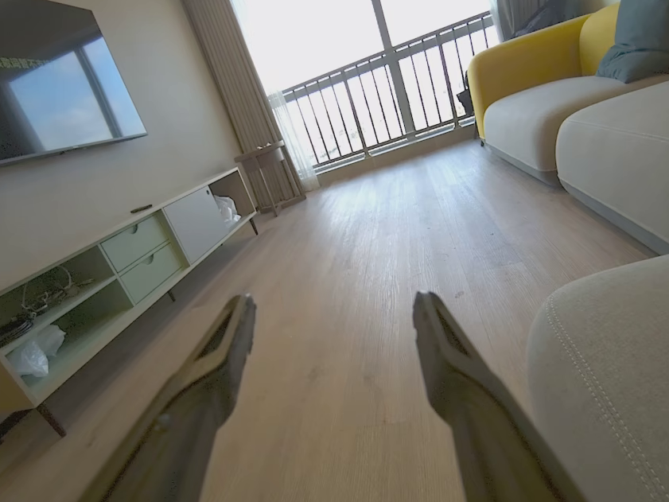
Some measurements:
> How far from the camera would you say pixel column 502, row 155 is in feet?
7.5
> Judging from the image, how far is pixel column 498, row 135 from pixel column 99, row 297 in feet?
7.0
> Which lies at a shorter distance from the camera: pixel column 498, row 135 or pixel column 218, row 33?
pixel column 498, row 135
